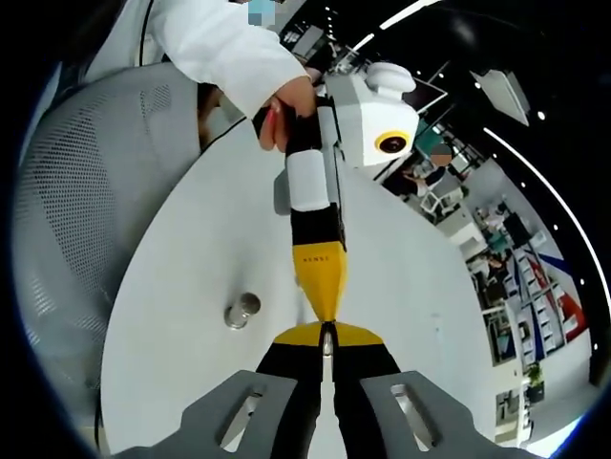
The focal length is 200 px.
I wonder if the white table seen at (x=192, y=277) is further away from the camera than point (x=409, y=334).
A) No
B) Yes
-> A
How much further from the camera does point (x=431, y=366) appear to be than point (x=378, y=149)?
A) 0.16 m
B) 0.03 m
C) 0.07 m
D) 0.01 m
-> A
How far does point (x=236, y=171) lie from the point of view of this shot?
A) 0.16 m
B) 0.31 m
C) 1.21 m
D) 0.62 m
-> B
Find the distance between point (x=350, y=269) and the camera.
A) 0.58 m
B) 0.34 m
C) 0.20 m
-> B
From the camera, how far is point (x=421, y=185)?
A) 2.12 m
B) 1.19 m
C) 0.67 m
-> A
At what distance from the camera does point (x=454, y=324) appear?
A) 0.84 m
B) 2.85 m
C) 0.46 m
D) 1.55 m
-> C
